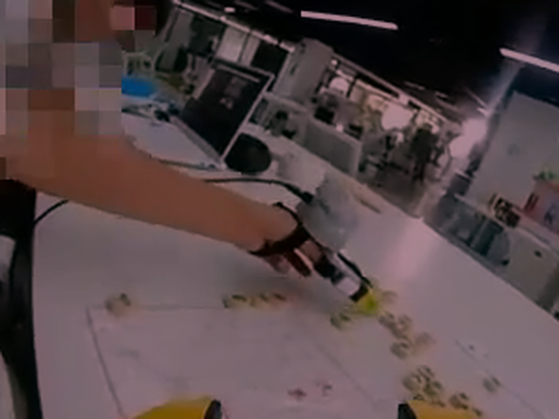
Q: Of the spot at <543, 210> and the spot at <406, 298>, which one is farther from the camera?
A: spot at <543, 210>
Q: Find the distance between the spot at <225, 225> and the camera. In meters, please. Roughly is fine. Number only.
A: 0.45
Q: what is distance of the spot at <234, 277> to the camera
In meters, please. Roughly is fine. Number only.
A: 0.52
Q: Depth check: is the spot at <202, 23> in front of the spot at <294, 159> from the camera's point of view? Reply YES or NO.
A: NO
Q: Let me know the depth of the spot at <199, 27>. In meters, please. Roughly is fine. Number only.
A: 4.97
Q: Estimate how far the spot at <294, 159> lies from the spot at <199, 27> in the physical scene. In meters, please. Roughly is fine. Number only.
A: 4.69
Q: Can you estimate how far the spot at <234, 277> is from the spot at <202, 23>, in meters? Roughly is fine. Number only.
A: 5.28
